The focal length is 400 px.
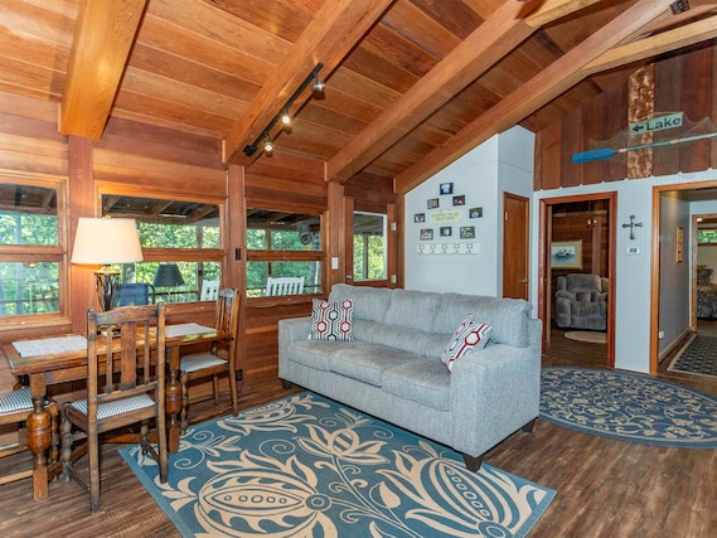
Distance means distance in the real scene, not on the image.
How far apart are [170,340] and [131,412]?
54cm

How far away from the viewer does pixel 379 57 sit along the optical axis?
331 cm

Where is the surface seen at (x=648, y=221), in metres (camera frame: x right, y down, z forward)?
(3.27, -0.54, 4.49)

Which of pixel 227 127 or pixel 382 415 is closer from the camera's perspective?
pixel 382 415

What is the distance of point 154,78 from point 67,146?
0.83 metres

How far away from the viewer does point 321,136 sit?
4274 mm

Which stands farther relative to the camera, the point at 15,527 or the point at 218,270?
the point at 218,270

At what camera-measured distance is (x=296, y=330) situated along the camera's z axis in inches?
152

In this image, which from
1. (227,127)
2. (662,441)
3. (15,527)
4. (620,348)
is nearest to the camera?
(15,527)

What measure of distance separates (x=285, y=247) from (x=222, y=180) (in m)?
0.98

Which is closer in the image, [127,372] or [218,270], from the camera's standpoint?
[127,372]

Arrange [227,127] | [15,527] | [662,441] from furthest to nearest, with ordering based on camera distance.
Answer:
[227,127]
[662,441]
[15,527]

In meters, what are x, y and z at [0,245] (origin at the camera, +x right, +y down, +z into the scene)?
(-2.49, -0.17, 2.83)

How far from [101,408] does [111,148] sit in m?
2.10

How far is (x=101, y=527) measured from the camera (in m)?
1.99

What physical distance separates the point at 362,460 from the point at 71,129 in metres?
3.13

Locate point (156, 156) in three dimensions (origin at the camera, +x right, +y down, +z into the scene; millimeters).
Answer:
(-1733, -965, 3477)

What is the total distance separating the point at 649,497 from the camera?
7.14 feet

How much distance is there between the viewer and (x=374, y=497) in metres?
2.19

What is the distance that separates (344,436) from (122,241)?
205 centimetres

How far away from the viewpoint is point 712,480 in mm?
2311

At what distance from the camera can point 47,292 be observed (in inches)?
120

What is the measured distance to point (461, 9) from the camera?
3001mm
